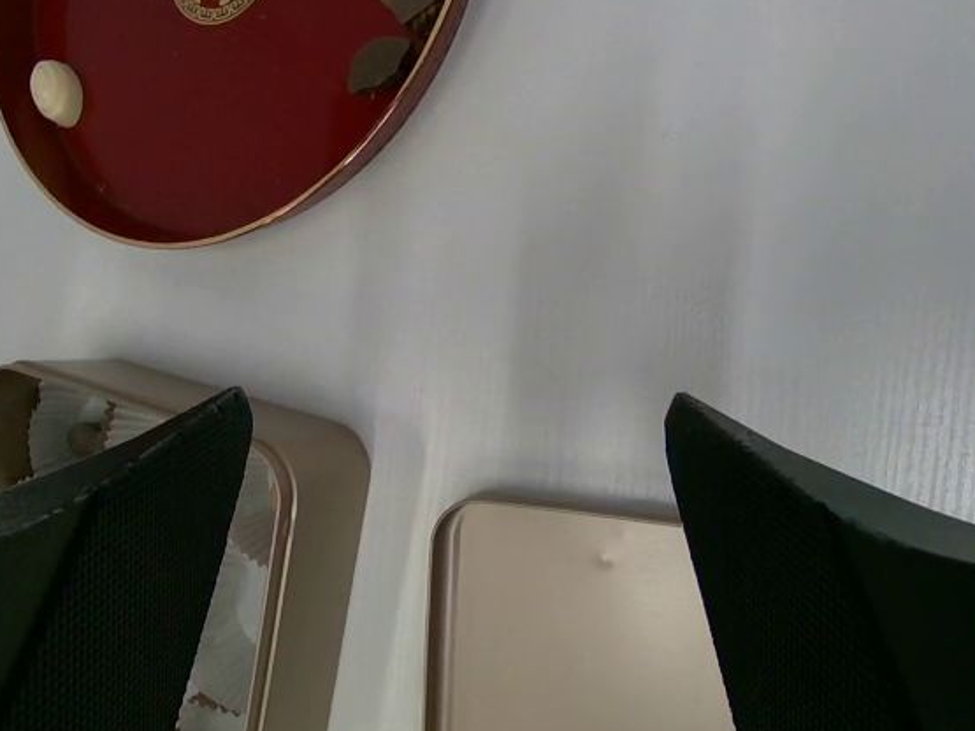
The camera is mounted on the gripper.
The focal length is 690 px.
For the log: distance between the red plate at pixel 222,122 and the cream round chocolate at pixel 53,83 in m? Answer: About 0.115 m
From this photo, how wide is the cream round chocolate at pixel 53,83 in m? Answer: About 0.026 m
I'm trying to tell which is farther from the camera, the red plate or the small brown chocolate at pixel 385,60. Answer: The red plate
